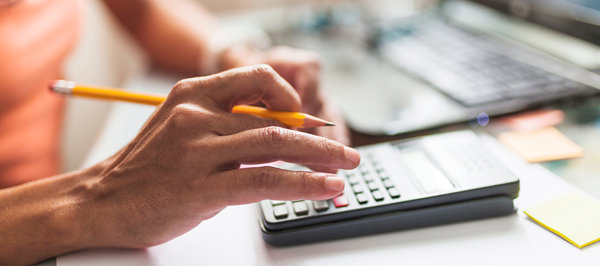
Give me a length estimate for the pencil near (159,97). Answer in centimetres. Answer: 17.7
Tell me the distance between the camera and the pencil near (159,97). Answer in centimetres. Answer: 25.8
